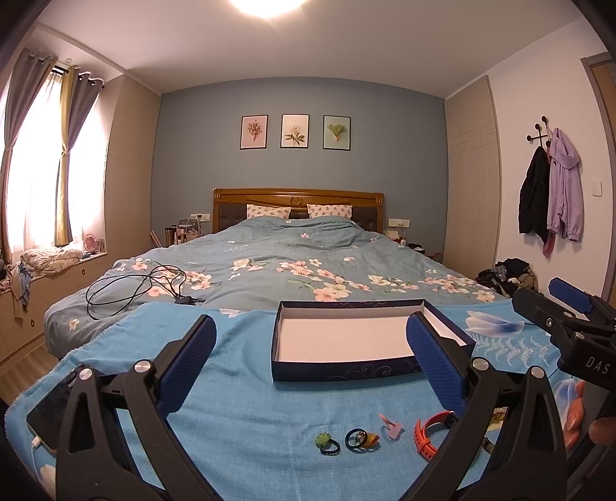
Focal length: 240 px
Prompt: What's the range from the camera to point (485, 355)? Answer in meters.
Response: 0.275 meters.

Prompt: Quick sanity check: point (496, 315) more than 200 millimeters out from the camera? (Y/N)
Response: Y

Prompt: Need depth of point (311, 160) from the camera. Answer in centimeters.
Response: It's about 237.5 centimeters away.

